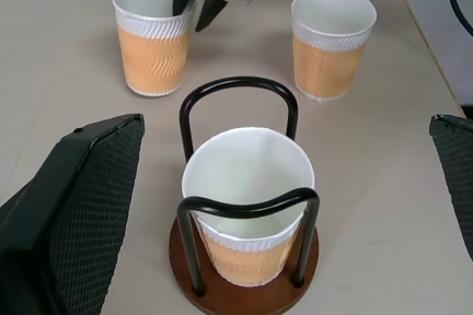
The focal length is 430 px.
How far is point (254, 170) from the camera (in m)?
0.256
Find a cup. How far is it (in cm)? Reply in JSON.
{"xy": [153, 37], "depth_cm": 35.4}
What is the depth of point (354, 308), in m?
0.272
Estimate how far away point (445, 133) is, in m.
0.098
